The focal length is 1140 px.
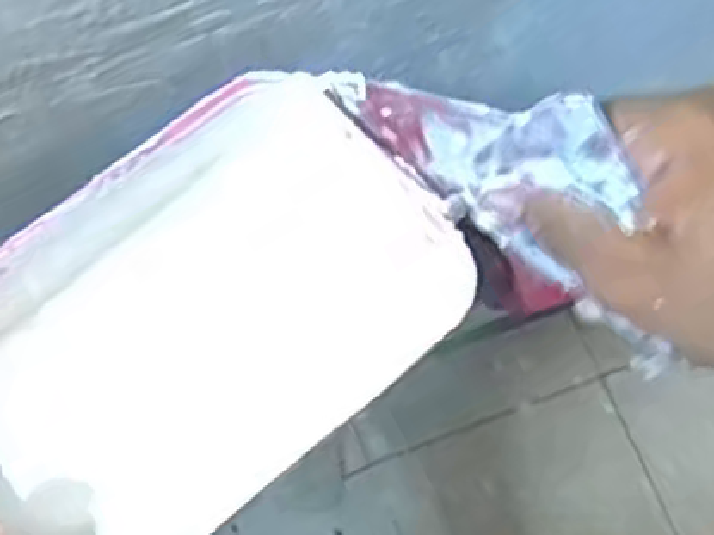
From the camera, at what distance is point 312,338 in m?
0.39

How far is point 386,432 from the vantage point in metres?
1.35

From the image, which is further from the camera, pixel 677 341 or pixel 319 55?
pixel 319 55

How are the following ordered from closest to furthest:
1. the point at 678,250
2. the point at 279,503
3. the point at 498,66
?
the point at 678,250 < the point at 498,66 < the point at 279,503

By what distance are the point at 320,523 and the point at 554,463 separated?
283 millimetres

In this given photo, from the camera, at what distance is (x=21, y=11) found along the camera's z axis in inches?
16.48

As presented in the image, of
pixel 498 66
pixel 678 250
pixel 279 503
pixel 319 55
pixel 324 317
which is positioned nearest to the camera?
pixel 678 250

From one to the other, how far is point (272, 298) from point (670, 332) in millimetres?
132

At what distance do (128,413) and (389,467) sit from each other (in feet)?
3.17

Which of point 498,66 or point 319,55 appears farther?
point 498,66

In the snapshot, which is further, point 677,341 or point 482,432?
point 482,432

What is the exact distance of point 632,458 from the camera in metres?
1.34

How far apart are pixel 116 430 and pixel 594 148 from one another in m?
0.19

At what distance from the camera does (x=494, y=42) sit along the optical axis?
610 mm

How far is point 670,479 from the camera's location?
133.0 cm

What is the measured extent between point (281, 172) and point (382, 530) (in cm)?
98.5

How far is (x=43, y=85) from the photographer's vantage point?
0.47 m

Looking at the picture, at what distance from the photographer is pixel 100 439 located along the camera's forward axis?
39.3 cm

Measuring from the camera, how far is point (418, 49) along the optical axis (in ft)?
1.90

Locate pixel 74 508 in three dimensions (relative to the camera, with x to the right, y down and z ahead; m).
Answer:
(-0.096, 0.082, 0.384)

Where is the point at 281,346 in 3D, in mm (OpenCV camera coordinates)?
(-26, 27, 392)

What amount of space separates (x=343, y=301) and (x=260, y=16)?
0.16 metres

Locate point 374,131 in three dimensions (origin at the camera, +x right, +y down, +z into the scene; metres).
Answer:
(0.005, -0.045, 0.380)
